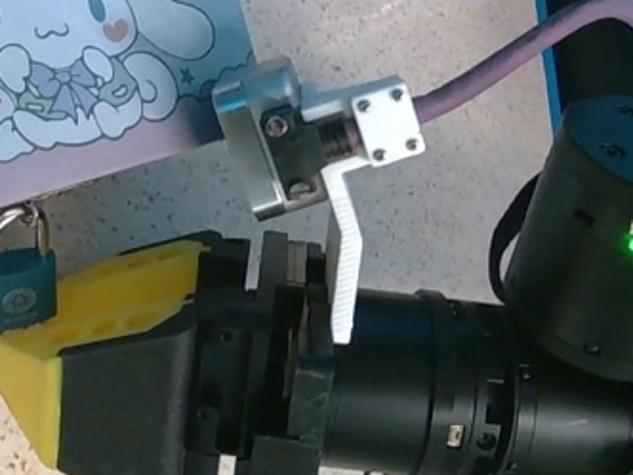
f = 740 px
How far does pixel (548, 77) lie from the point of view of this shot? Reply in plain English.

In this image, the depth of pixel (548, 77) is roughly 0.813 meters.

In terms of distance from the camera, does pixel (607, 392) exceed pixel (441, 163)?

No

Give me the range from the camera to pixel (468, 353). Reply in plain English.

Relative to the camera, pixel (468, 353) sits at a depth of 0.221 meters.

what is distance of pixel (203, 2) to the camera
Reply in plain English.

The estimated depth of pixel (203, 2) from the camera is 0.239 meters.

